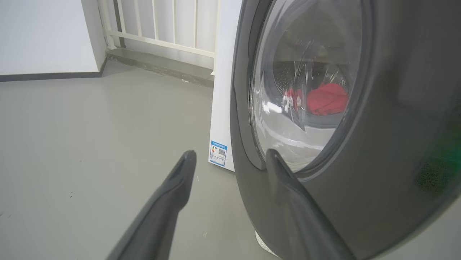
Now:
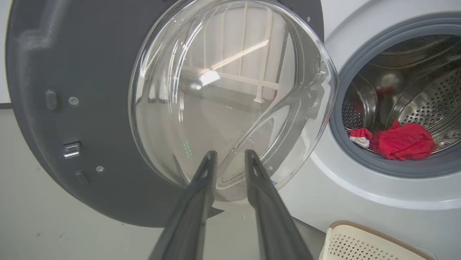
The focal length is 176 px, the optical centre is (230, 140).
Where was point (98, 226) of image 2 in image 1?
[44, 203]
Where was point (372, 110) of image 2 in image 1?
[311, 78]
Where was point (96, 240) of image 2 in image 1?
[43, 216]
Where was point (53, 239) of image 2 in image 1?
out of view
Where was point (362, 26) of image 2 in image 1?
out of view
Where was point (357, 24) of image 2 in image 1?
out of view
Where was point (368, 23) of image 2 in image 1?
out of view
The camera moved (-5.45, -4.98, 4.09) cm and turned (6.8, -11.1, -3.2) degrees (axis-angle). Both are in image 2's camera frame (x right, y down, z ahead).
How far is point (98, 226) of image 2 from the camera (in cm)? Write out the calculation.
Match in image 1: (44, 203)
Lens distortion: too large to triangulate
Depth by eye ≈ 57.8 cm
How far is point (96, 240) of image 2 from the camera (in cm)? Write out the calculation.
Match in image 1: (43, 216)
Lens distortion: too large to triangulate
Depth by eye ≈ 53.9 cm
